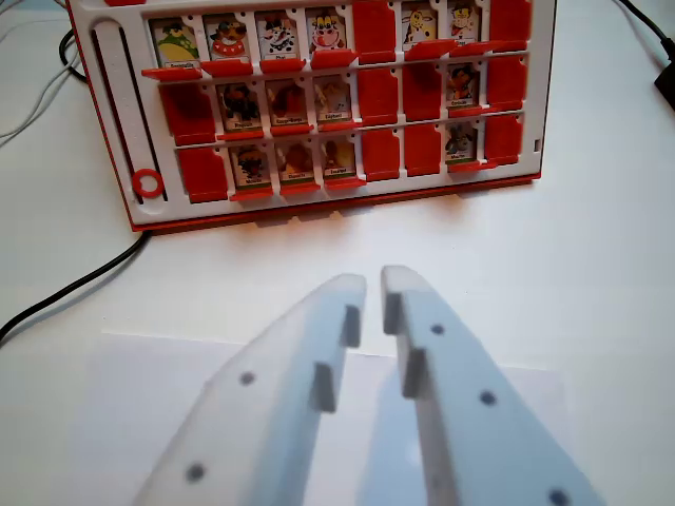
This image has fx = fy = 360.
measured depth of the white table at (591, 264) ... 10 inches.
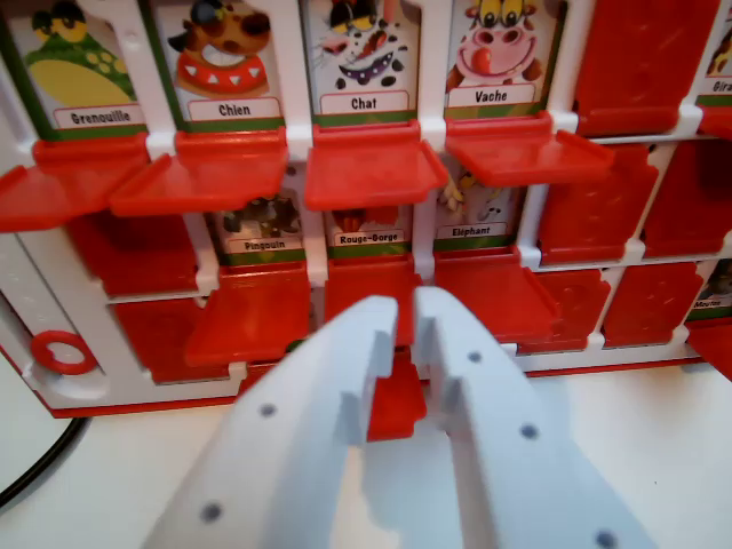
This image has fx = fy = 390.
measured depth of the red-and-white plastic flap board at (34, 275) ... 4 inches.
